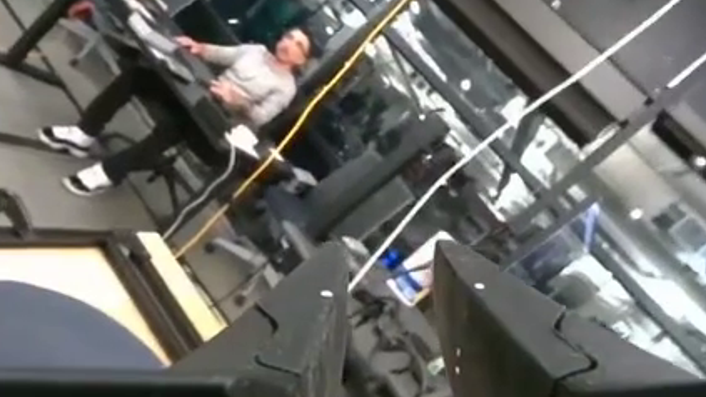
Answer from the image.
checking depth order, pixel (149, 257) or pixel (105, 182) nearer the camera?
Pixel (149, 257) is closer to the camera.

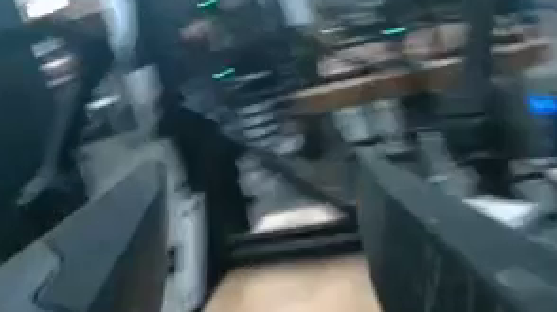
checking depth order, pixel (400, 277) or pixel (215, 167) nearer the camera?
Pixel (400, 277) is closer to the camera.

